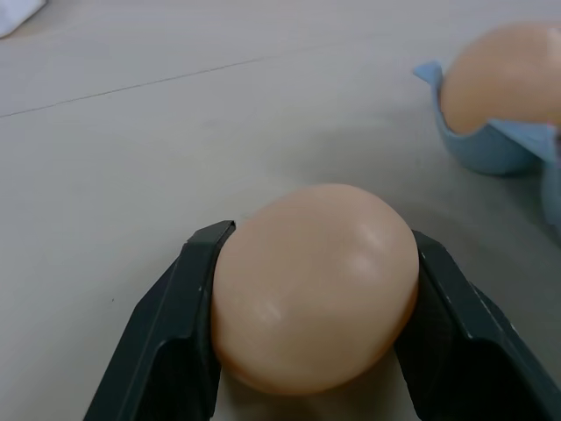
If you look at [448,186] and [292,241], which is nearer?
[292,241]

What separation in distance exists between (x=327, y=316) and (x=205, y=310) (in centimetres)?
2.2

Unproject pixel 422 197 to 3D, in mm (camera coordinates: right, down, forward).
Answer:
(49, -5, 120)

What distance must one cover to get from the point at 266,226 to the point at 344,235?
0.02m

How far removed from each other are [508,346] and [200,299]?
0.05 meters

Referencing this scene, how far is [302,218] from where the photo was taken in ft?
0.24

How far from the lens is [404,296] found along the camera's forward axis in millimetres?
67

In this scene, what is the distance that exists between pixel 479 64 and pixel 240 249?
0.317 feet

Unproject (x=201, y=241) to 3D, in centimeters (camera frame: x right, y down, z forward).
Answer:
(-1.7, 0.7, 7.6)

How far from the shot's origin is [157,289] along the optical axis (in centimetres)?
6.6

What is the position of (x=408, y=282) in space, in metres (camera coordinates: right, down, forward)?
(0.025, 0.014, 0.068)

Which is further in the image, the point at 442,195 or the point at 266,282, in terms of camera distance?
the point at 442,195

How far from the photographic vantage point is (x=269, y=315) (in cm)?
6.3

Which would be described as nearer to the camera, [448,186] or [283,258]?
[283,258]

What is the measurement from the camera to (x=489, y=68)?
0.10 m

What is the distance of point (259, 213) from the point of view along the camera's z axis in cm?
7.8

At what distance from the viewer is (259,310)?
0.06 metres

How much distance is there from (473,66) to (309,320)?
9.9 centimetres

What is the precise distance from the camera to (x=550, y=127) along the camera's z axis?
0.291 ft

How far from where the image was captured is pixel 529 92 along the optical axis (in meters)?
0.10
